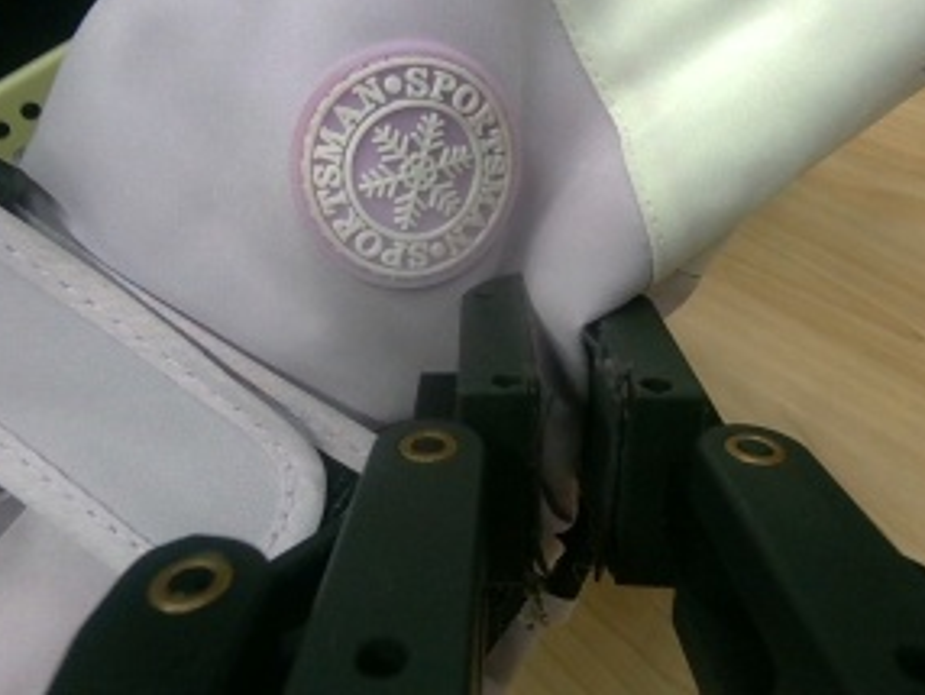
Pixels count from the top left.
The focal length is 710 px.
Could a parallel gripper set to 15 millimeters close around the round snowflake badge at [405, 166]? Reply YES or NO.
NO
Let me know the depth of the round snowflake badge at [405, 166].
~90 millimeters
